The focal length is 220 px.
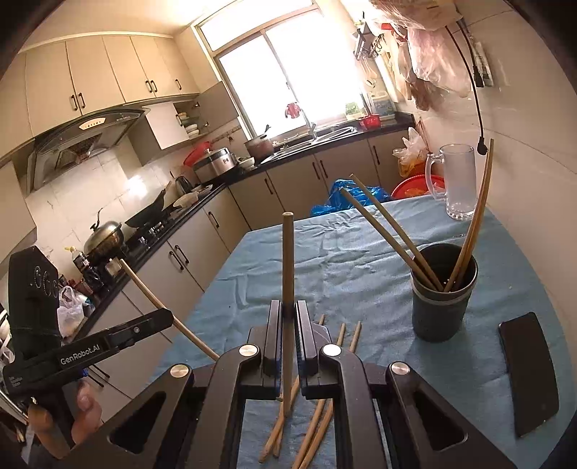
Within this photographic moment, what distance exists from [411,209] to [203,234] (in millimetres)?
1193

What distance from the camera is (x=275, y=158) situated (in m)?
1.484

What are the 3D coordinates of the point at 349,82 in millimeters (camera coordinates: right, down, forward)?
(550, -1396, 1408)

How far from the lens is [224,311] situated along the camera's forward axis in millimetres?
436

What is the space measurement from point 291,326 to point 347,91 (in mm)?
1993

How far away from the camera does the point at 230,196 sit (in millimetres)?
1653

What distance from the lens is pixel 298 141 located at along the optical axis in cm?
178.3

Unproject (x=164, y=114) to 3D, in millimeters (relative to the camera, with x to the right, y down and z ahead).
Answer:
(-965, -1090, 1359)

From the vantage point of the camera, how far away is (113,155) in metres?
1.199

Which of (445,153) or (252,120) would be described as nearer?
(445,153)

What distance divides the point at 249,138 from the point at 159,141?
868 mm

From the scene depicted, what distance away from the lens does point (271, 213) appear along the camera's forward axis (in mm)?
1694

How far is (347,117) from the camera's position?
157.8 centimetres

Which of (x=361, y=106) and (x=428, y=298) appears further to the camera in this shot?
(x=361, y=106)

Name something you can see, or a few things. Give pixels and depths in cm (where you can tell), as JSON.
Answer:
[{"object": "dark holder cup", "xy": [444, 303], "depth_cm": 17.4}, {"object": "glass mug", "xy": [456, 180]}]

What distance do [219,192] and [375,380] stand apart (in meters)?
1.640

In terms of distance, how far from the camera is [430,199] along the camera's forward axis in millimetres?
466
